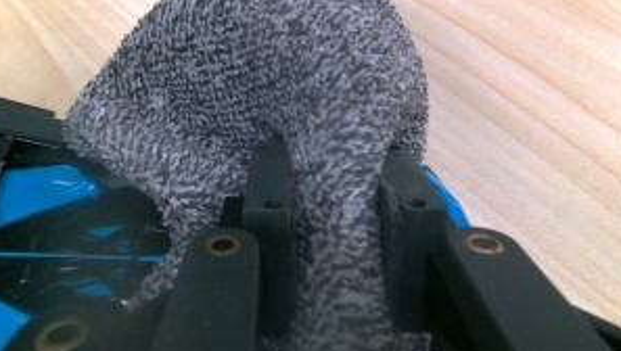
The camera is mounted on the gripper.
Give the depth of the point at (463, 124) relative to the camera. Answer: 15.6 centimeters
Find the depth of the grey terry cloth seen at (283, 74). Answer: 8.7 centimeters
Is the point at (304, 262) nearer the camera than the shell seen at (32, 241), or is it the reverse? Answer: the point at (304, 262)
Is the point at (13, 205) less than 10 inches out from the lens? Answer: yes
